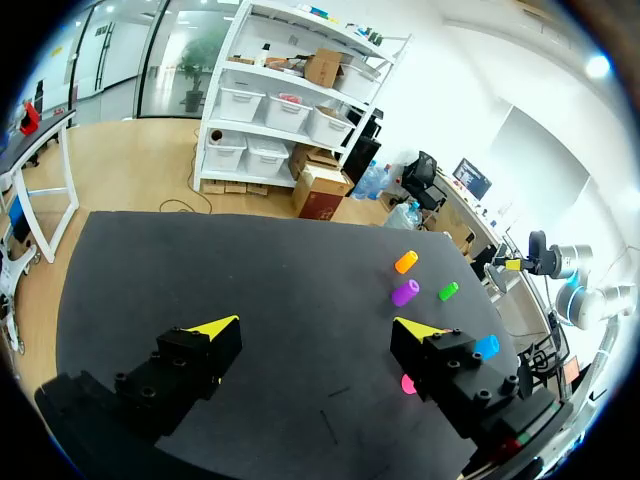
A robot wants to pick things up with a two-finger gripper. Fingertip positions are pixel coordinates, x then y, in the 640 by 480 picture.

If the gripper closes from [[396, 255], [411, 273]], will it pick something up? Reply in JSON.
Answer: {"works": true}

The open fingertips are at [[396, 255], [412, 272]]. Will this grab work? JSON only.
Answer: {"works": true}

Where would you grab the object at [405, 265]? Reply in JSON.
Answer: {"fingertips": [[397, 255], [412, 271]]}

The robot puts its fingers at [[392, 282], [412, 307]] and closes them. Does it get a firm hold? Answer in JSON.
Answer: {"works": true}

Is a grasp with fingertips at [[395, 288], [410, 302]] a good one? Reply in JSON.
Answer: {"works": true}

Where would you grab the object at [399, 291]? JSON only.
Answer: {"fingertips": [[395, 284], [410, 304]]}

